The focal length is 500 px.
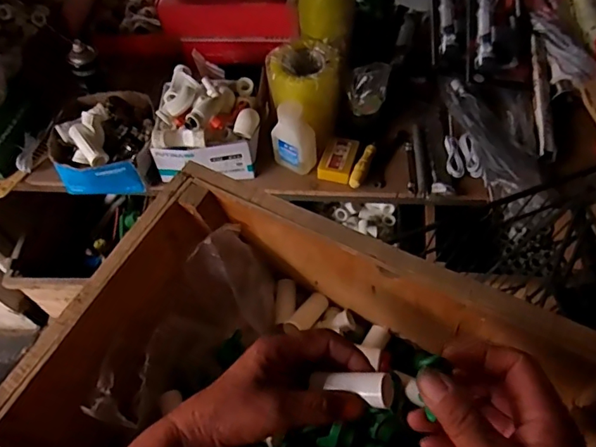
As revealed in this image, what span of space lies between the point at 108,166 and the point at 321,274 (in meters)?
0.63

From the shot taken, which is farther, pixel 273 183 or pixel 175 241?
pixel 273 183

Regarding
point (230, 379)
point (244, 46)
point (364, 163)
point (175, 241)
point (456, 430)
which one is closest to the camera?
point (456, 430)

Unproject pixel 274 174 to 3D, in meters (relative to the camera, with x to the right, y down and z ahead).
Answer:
(-0.049, -0.103, 1.056)

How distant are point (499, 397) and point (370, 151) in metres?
0.79

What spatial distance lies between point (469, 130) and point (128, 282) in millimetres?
860

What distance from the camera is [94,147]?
37.37 inches

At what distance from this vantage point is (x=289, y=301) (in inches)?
21.51

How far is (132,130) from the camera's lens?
104.1 cm

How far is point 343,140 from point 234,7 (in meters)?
0.43

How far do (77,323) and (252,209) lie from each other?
172 mm

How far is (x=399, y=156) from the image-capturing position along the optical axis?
1.06 metres

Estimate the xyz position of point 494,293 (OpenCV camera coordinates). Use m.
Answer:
(0.136, 0.048, 0.348)

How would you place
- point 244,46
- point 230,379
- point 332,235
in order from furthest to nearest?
1. point 244,46
2. point 332,235
3. point 230,379

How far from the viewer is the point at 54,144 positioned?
3.350ft

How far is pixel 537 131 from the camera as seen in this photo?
3.510ft

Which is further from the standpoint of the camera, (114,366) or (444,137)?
(444,137)

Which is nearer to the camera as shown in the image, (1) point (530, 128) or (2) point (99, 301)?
(2) point (99, 301)

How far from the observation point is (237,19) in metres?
1.20

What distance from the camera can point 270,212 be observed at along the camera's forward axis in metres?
0.42

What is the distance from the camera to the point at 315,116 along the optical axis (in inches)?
38.75

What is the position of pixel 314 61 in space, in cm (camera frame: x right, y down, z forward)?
(3.3, -32.4, 100.4)

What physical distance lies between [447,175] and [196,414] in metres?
0.81
